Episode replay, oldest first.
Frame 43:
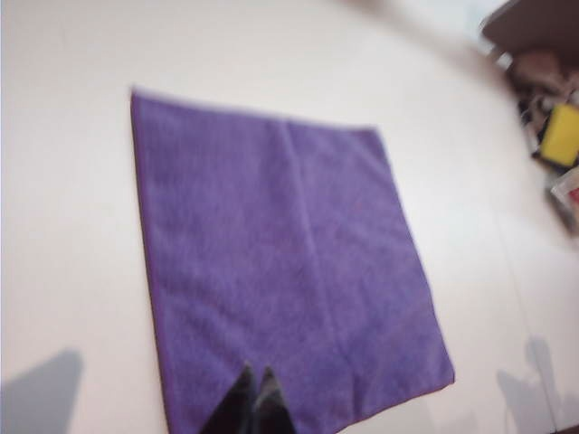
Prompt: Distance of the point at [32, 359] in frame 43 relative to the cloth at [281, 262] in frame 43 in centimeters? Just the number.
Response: 18.3

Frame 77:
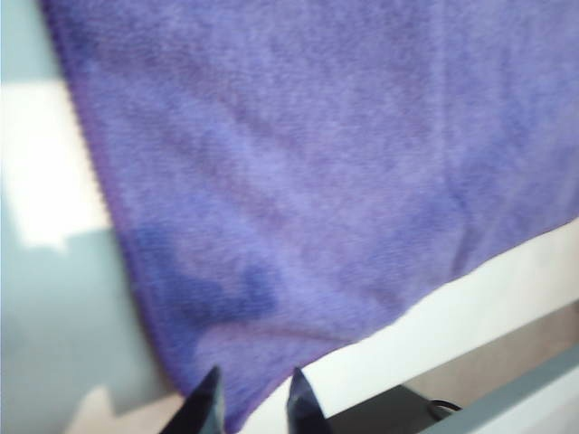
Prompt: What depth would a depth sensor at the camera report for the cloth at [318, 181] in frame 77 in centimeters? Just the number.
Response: 15.9

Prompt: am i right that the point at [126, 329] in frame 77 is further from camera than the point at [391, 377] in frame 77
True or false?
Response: false

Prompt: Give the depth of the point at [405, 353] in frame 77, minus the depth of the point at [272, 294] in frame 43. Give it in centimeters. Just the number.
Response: -11.4

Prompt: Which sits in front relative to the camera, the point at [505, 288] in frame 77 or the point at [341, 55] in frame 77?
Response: point at [341, 55] in frame 77

